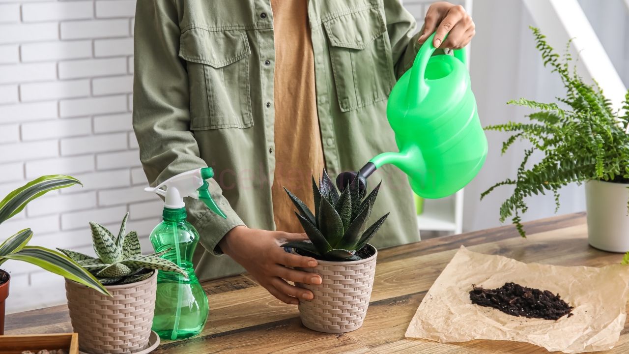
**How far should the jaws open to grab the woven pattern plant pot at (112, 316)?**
My estimate is 11.6 cm.

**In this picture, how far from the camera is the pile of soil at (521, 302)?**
That's 160.1 cm.

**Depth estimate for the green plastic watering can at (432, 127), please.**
I'd estimate 159.5 cm.

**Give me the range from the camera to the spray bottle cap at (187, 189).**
Somewhere near 143.0 cm.

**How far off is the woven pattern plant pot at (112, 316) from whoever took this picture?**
Roughly 134.5 cm.

